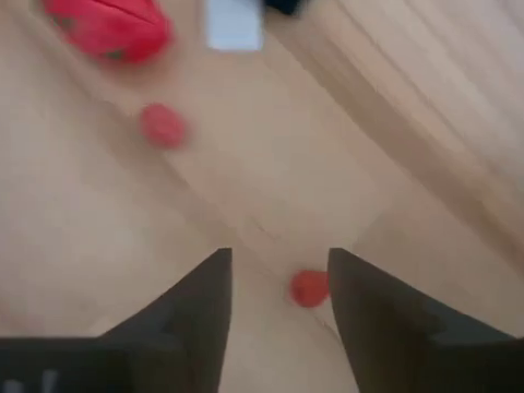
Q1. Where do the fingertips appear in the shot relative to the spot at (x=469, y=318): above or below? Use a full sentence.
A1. The fingertips appear above the spot at (x=469, y=318) in the shot.

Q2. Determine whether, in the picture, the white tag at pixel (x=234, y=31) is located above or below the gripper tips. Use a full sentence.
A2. The white tag at pixel (x=234, y=31) appears above the gripper tips in the picture.

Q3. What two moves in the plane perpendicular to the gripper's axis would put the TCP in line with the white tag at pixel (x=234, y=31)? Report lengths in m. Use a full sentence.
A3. In the tool frame, pointing the fingers straight at the white tag at pixel (x=234, y=31) calls for a shift of 0.022 m left and 0.077 m up.

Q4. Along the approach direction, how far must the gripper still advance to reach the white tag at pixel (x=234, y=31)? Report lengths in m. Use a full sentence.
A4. Along where the gripper points, the separation between its tips and the white tag at pixel (x=234, y=31) is 0.162 m.

